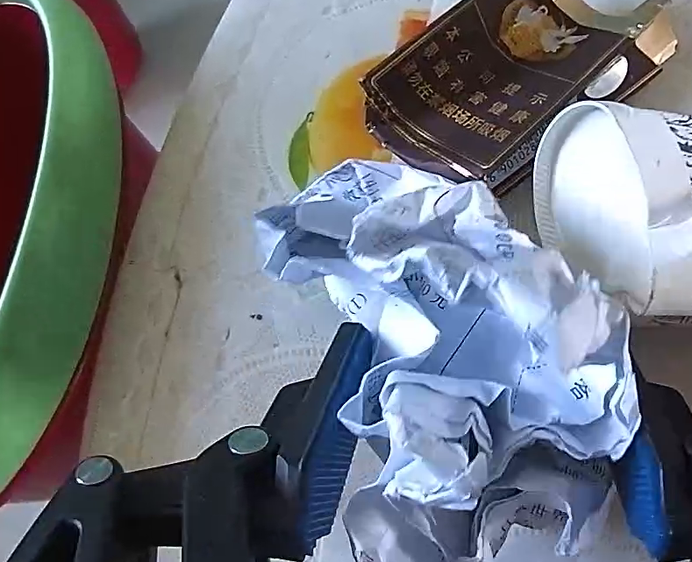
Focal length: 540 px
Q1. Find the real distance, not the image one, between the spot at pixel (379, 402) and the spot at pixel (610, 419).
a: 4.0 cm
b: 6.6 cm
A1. a

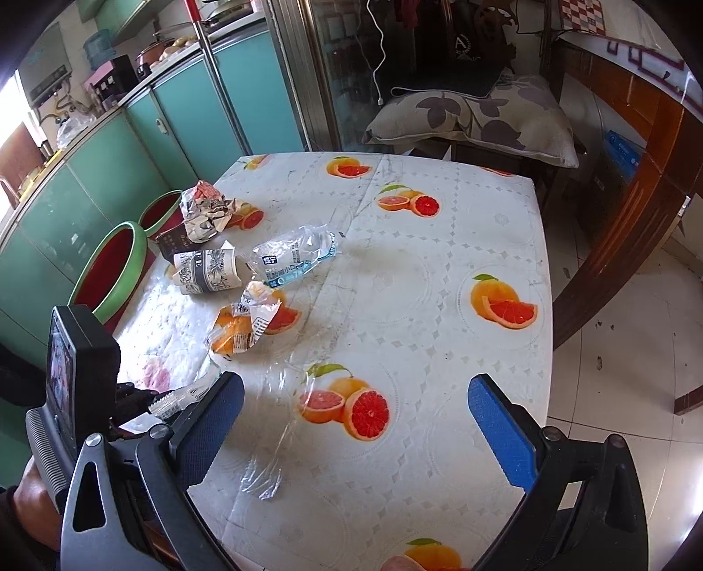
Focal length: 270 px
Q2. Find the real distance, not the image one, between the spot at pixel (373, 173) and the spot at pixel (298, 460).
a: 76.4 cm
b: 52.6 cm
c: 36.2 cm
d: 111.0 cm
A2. c

